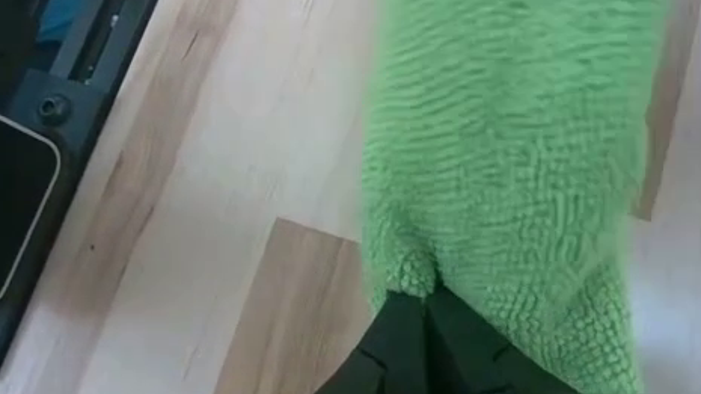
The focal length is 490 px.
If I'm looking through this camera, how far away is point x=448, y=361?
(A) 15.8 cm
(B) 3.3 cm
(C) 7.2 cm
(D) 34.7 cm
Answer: (C)
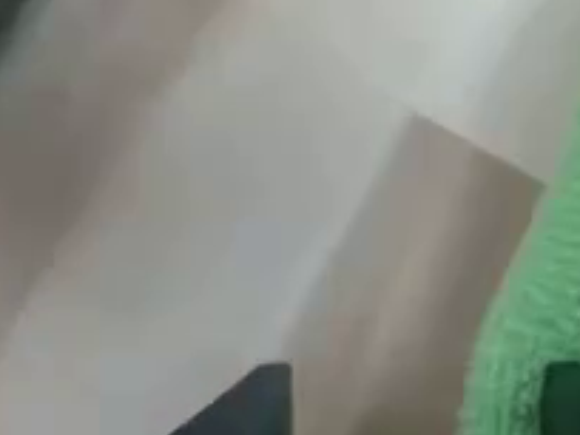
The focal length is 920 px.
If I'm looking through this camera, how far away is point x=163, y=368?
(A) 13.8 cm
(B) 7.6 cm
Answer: (A)
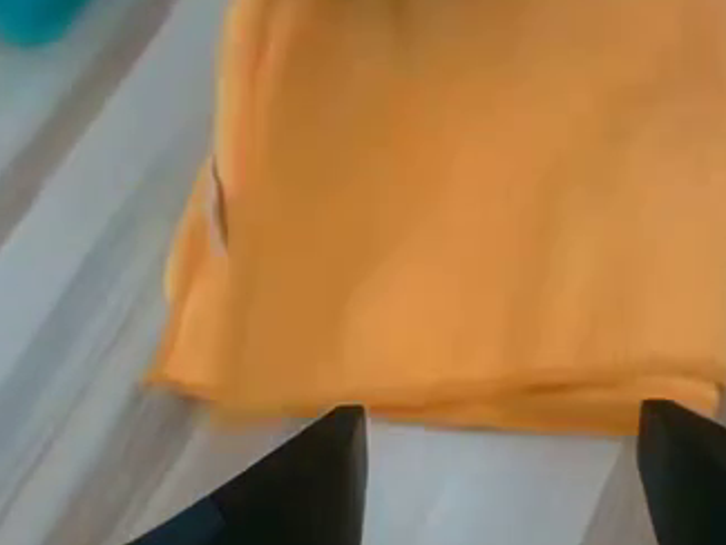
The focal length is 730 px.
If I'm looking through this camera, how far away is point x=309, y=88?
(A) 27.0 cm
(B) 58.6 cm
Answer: (A)
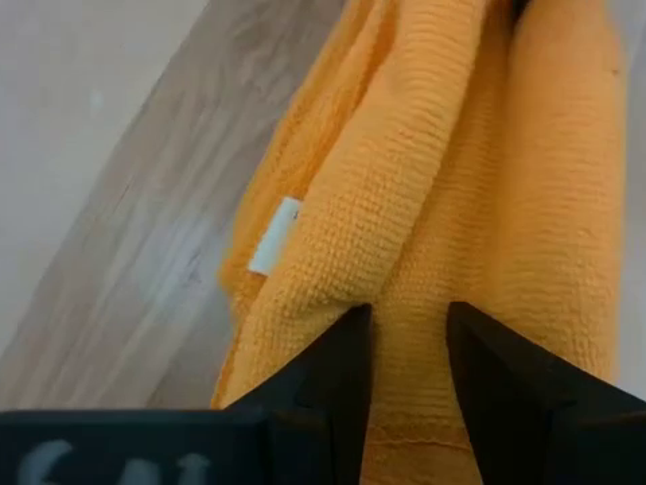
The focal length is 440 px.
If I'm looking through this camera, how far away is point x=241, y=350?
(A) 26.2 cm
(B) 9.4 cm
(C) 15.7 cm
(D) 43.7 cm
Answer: (B)
